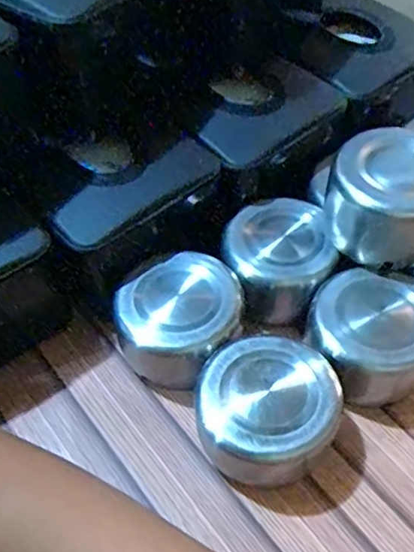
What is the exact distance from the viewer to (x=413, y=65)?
47.7 centimetres

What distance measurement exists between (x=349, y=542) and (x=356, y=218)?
0.640ft

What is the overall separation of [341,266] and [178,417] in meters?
0.144

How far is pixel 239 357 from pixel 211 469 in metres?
0.069

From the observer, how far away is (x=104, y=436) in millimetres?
355

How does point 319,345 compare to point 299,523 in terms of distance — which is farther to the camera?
point 319,345

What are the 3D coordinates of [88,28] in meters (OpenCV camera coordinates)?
(-0.072, -0.148, 0.379)

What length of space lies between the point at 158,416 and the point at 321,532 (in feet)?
0.396

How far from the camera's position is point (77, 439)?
355 millimetres

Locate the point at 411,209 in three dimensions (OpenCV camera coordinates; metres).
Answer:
(0.121, -0.037, 0.347)

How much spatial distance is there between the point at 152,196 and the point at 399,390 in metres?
0.207

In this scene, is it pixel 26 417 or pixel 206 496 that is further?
pixel 26 417

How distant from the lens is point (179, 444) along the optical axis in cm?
34.5

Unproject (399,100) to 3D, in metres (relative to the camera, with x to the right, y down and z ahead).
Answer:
(0.157, -0.139, 0.490)

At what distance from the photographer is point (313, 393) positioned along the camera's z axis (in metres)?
0.312

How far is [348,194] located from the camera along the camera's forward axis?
0.360m

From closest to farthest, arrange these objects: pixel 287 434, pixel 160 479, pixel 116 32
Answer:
pixel 287 434 → pixel 160 479 → pixel 116 32

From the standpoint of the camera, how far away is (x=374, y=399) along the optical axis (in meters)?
0.354

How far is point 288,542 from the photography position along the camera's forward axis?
0.312 metres

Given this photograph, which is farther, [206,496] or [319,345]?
[319,345]

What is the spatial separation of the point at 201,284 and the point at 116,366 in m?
0.085

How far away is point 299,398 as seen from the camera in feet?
1.024

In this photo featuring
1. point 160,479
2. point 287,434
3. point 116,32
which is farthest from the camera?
point 116,32
